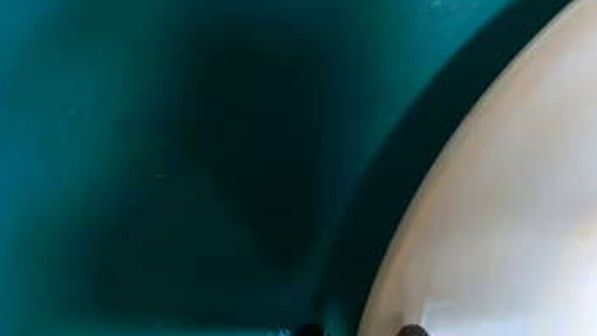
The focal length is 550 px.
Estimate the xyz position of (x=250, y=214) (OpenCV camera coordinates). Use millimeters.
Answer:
(-8, 8, 100)

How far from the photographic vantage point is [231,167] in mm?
98

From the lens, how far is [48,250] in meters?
0.102

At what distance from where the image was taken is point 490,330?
0.341 feet

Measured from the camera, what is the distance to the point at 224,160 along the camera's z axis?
9.7cm

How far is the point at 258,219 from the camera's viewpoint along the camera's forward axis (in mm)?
100

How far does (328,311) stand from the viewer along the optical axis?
10.5cm

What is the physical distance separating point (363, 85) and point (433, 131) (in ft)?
0.049

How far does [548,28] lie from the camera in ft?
0.291

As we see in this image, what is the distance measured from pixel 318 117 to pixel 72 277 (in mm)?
52

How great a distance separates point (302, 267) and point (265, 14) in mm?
45

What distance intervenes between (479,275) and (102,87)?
0.074 metres

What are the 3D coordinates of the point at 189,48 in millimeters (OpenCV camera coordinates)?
(-18, -20, 93)

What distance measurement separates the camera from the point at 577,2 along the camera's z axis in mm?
87

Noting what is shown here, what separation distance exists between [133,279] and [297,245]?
0.099 ft

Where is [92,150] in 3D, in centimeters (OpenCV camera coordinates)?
(-3.4, -0.3, 9.7)

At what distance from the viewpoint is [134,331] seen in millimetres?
106
